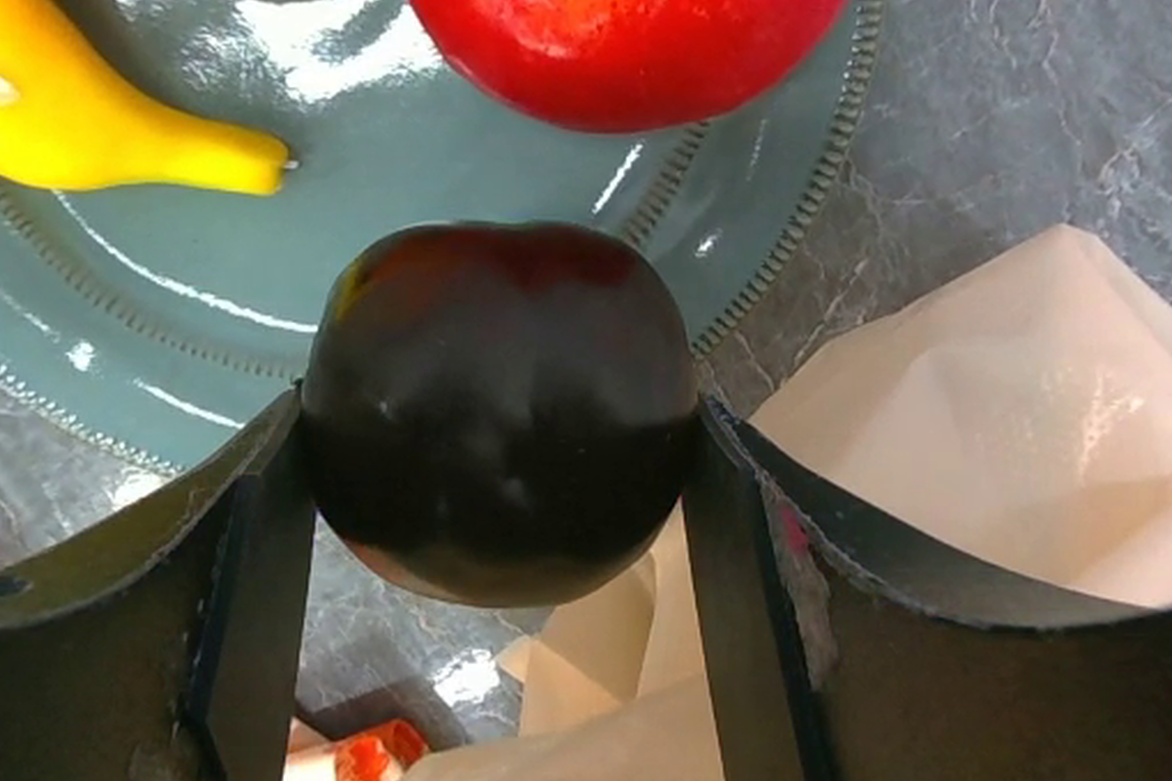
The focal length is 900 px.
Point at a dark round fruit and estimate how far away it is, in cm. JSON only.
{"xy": [503, 429], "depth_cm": 11.8}
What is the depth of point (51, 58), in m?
0.165
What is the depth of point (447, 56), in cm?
14.4
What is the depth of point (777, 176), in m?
0.183
